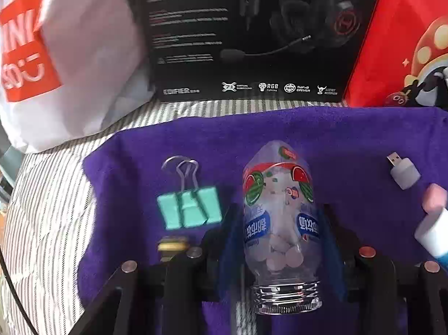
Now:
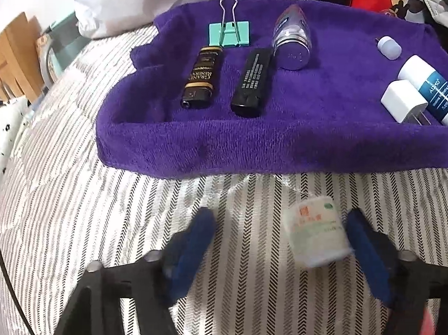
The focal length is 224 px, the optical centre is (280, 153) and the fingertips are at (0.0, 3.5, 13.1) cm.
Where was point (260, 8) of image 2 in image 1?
[226, 135]
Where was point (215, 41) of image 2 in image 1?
[172, 220]
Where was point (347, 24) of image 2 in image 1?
[351, 135]
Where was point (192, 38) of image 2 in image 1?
[141, 200]
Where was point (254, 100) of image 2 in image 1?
out of view
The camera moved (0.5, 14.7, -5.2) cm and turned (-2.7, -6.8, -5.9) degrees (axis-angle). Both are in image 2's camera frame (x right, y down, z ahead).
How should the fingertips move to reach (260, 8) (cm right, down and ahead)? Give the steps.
Same point in image 1: (226, 135)
Lens distortion: too large to triangulate
Depth ≈ 22.4 cm
Right of the camera ≈ -2.3 cm
Down from the camera ≈ -17.2 cm
Offset = (right, down, depth) − fingertips = (-2.3, -17.2, 22.4) − (0.0, 3.5, 13.1) = (-2.3, -20.7, 9.3) cm
Between the fingers? no
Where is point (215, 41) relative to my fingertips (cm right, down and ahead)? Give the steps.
Same point in image 1: (172, 220)
Lens distortion: too large to triangulate
Depth ≈ 20.0 cm
Right of the camera ≈ -6.6 cm
Down from the camera ≈ -11.4 cm
Offset = (right, down, depth) − fingertips = (-6.6, -11.4, 20.0) − (0.0, 3.5, 13.1) = (-6.6, -14.9, 6.9) cm
Between the fingers? no
